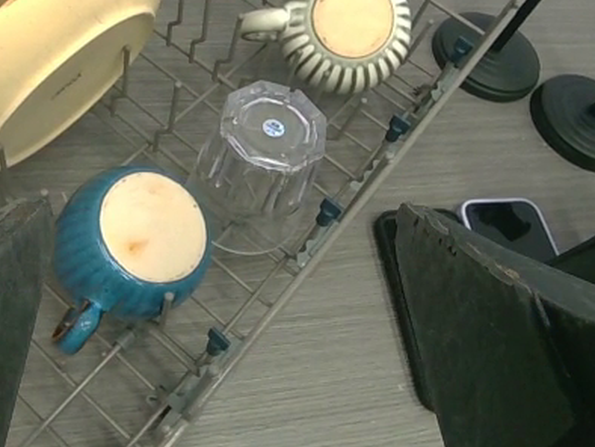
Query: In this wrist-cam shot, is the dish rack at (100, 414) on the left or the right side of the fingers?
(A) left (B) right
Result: (A)
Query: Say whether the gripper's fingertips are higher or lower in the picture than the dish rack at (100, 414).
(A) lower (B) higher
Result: (B)
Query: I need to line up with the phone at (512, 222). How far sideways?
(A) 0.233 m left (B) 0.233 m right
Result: (B)
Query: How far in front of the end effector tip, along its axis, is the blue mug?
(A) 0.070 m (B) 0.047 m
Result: (A)
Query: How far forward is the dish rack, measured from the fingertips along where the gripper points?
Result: 0.020 m
